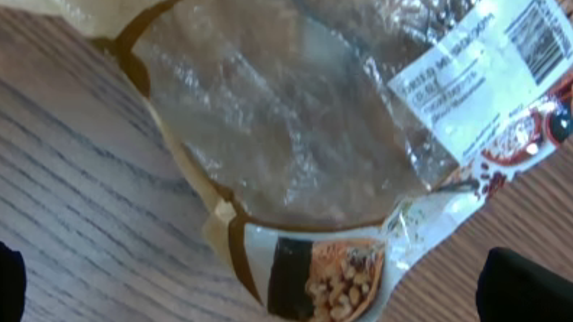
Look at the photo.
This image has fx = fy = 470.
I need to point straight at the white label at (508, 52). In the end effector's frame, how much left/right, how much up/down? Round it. right by 0.07 m, up by 0.03 m
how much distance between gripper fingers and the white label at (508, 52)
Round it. roughly 0.09 m
